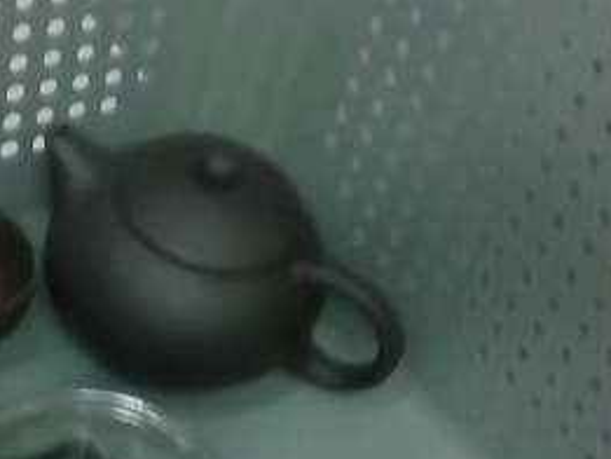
shallower of the spot at (579, 228) and the spot at (235, 90): spot at (579, 228)
viewer distance to the spot at (174, 57) (centimeters): 42.1
the spot at (265, 69) observed depth (centimeters): 43.3
viewer distance to the spot at (99, 296) (centimeters): 39.7
the spot at (382, 101) distance from lens (centimeters): 41.5
